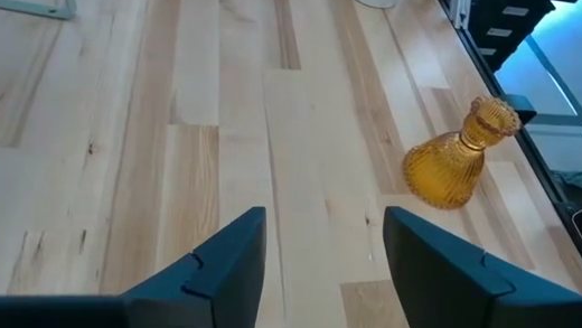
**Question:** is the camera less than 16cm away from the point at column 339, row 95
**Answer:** No.

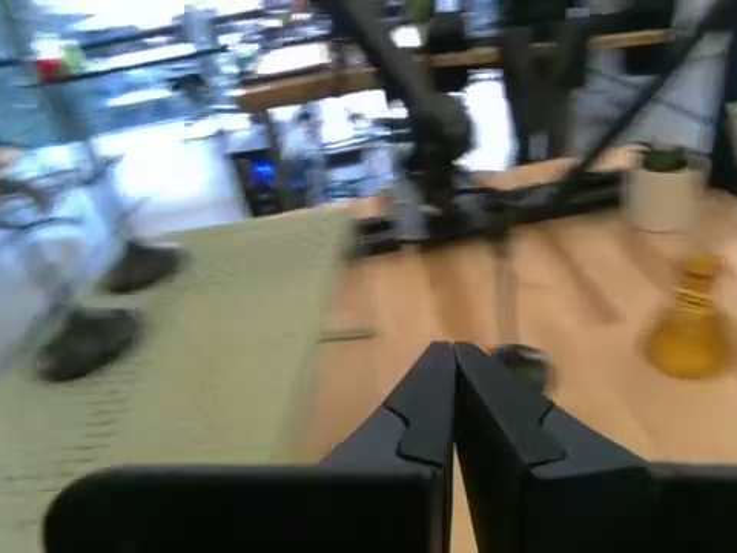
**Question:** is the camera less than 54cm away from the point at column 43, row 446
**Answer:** Yes.

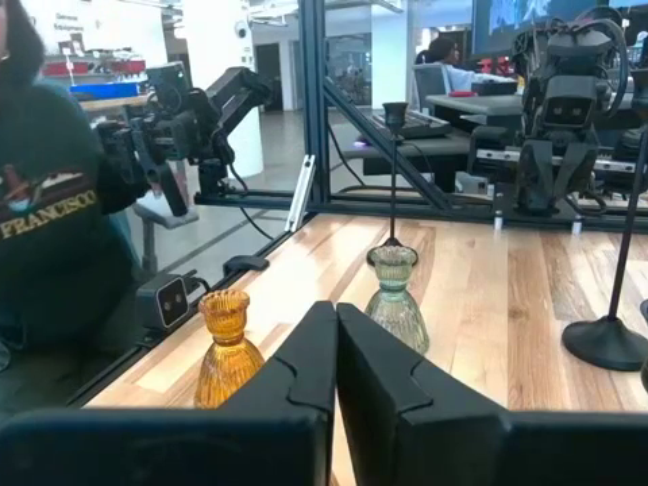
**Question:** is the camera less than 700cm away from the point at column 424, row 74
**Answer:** Yes.

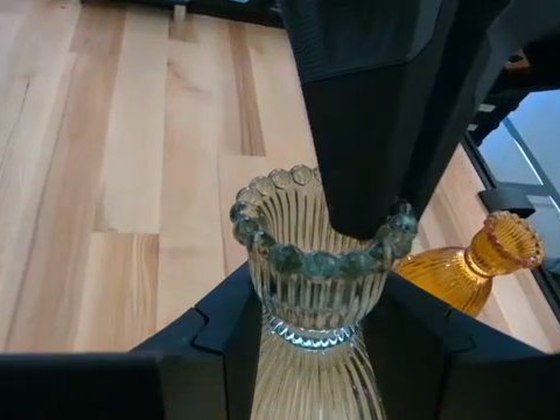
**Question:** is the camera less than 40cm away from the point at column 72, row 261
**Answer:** Yes.

